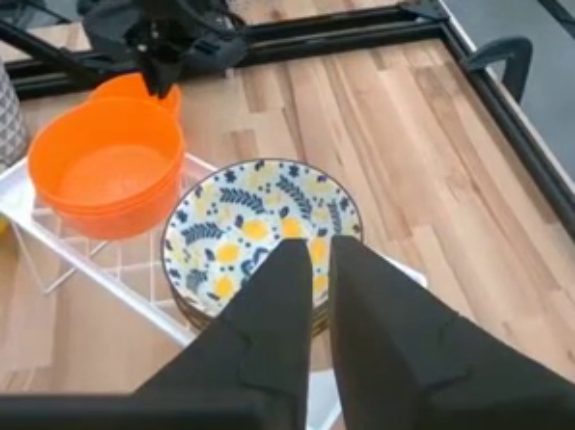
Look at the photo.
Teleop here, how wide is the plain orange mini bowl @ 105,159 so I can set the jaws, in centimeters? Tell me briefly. To grasp the plain orange mini bowl @ 105,159, the gripper must open about 11.4 cm.
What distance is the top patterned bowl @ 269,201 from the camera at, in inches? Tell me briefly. From where the picture was taken, the top patterned bowl @ 269,201 is about 17.0 in away.
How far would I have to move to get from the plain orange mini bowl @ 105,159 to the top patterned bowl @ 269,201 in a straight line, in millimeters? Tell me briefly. Straight-line distance, the plain orange mini bowl @ 105,159 to the top patterned bowl @ 269,201: 168 mm.
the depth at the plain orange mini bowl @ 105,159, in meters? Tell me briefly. Along the camera's viewing axis, the plain orange mini bowl @ 105,159 is 0.525 m out.
